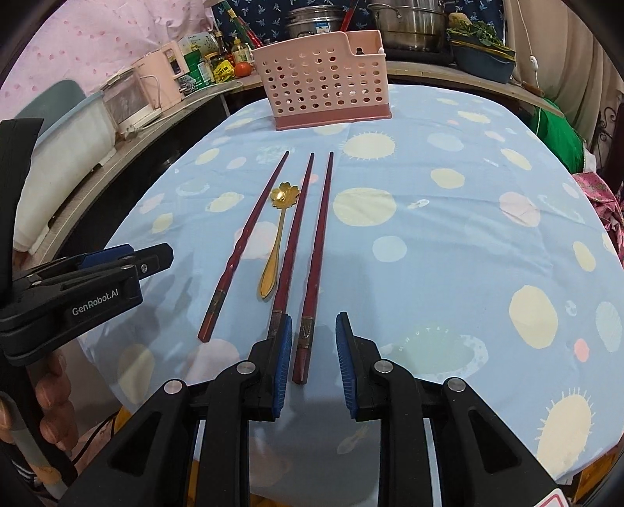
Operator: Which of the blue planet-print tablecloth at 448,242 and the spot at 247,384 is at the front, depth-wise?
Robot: The spot at 247,384
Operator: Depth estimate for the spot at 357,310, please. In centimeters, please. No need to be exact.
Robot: Roughly 14 centimeters
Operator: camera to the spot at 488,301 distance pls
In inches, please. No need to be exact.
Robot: Roughly 5 inches
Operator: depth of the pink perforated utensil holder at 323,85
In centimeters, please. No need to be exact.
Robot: Roughly 28 centimeters
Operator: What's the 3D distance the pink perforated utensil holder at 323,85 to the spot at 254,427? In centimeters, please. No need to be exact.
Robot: Roughly 39 centimeters
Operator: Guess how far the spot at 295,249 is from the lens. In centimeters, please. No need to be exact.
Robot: Roughly 18 centimeters
